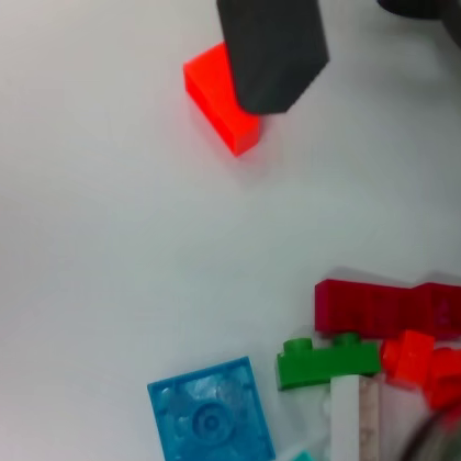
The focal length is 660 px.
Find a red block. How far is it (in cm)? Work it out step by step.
Pixel: (207, 74)
Edge pixels: (199, 55), (245, 151)
Size in pixels = √((245 − 199)² + (151 − 55)²) = 106 px
Real size ≈ 3.4 cm
Distance = focal length × real size / size in pixels = 660 × 3.4 / 106 = 21.2 cm
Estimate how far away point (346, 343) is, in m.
0.204
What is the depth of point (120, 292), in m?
0.211
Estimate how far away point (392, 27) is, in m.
0.246
